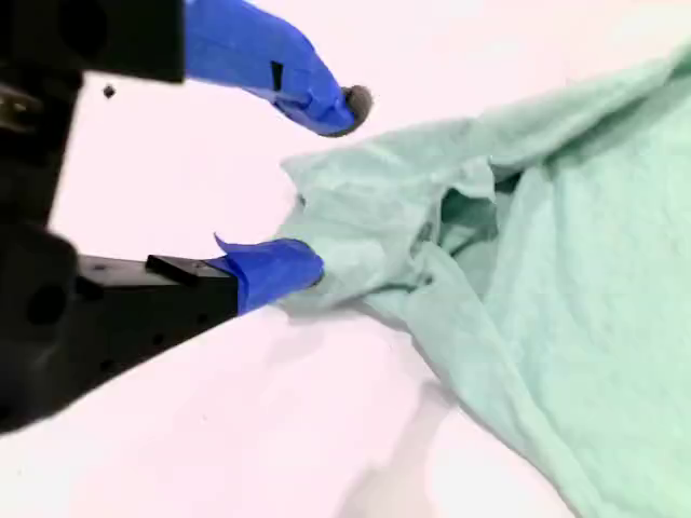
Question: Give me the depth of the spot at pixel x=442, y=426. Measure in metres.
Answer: 0.198

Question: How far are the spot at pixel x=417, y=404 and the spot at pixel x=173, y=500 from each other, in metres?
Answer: 0.166

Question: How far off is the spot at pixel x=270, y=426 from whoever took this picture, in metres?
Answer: 0.250

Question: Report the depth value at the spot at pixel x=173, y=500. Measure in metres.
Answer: 0.270

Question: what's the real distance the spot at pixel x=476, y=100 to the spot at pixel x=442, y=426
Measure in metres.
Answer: 0.183

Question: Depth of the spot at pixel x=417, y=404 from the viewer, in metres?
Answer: 0.208

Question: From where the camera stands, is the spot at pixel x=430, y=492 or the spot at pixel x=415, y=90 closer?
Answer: spot at pixel x=430, y=492

